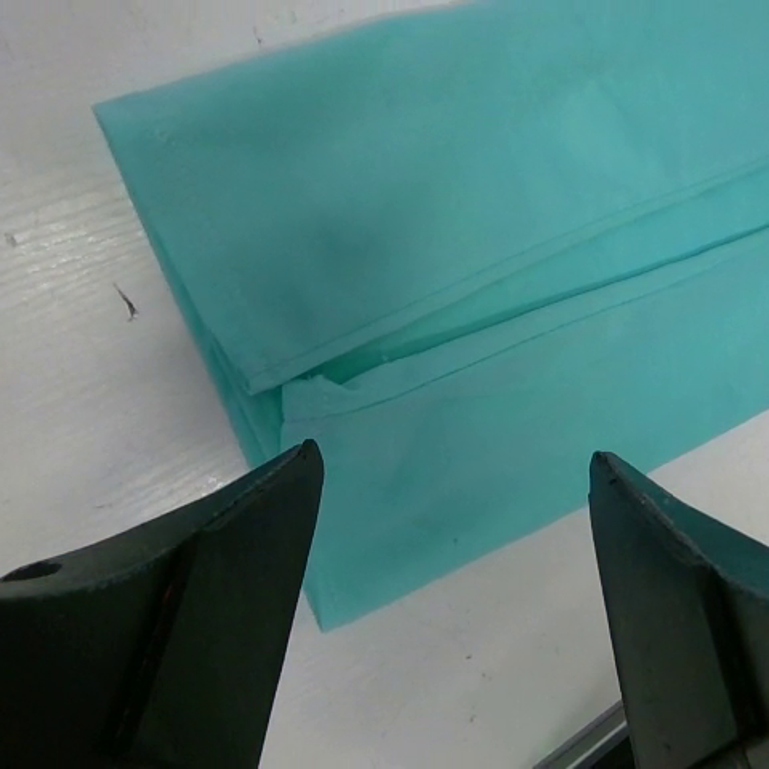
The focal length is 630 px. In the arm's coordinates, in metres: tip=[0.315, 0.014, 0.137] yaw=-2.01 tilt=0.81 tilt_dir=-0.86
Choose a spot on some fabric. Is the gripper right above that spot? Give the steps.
Fabric: pixel (483, 244)
Where the gripper would land: (350, 388)
Offset right in the image ≈ 0.061 m
Offset up in the image ≈ 0.061 m
Image right, in the arm's axes = (cos(yaw), sin(yaw)) = (cos(-2.01), sin(-2.01)) = (-0.425, -0.905)
Image up, in the arm's axes = (-sin(yaw), cos(yaw)) = (0.905, -0.425)
Move = offset right · image right + offset up · image up = 0.061 · (-0.425, -0.905) + 0.061 · (0.905, -0.425) = (0.029, -0.081) m
Target = tip + move = (0.315, 0.014) + (0.029, -0.081) = (0.344, -0.067) m
Length of the move = √(0.029² + (-0.081)²) = 0.086 m
Lined up (within 0.02 m)? 0.086 ≥ 0.02, so no
